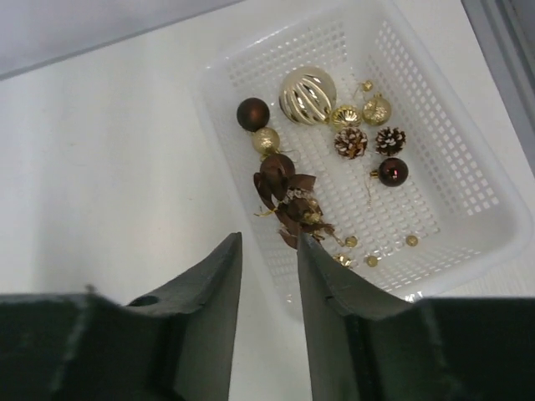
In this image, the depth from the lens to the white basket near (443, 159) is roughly three hundred seventy-four millimetres.
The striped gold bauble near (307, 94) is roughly seventy-three millimetres across.
